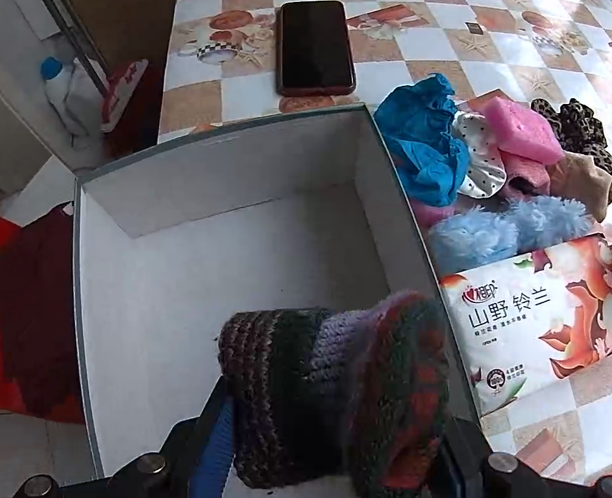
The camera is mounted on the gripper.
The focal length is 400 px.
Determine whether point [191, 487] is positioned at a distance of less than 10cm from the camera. Yes.
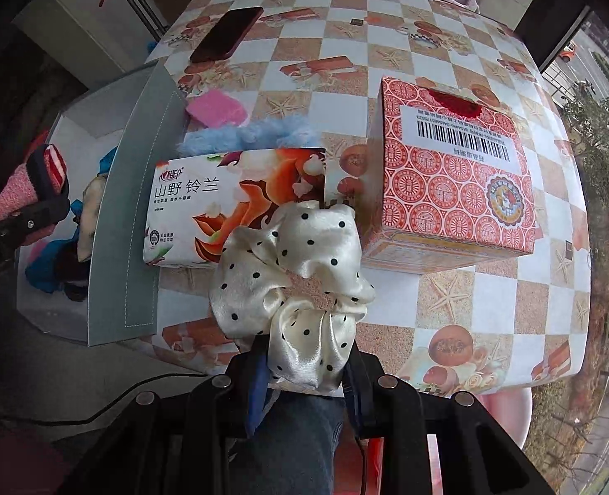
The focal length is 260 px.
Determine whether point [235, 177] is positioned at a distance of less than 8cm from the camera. No.
